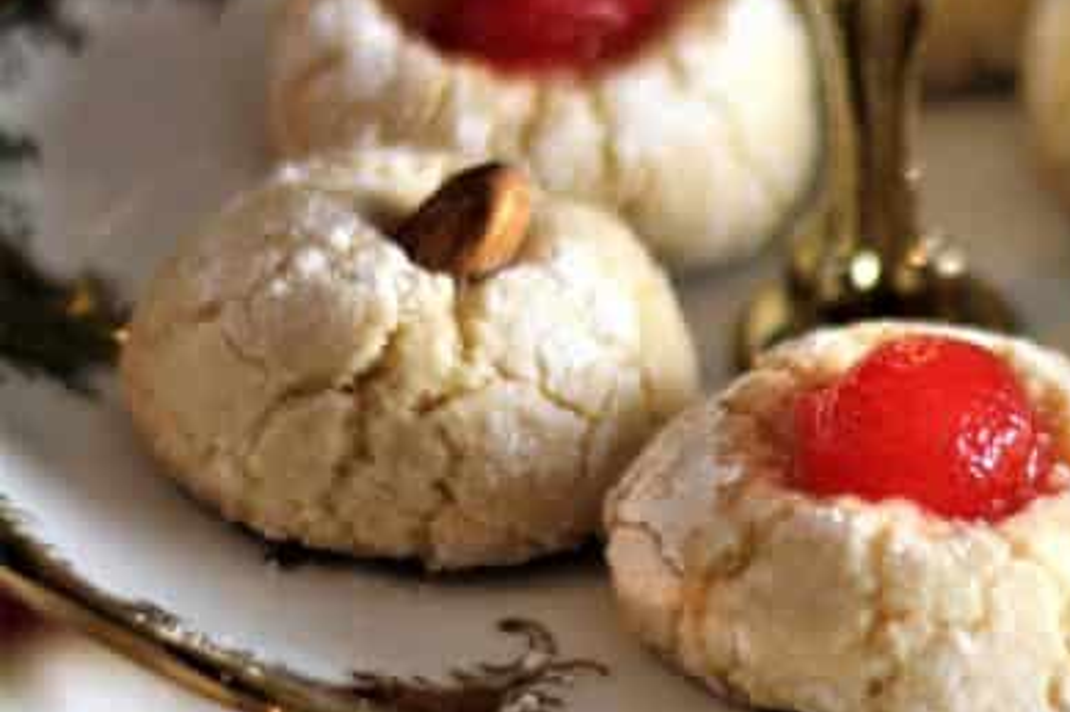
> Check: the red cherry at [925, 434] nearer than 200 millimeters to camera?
no
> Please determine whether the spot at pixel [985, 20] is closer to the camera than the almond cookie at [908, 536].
no
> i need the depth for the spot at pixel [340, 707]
392 millimeters
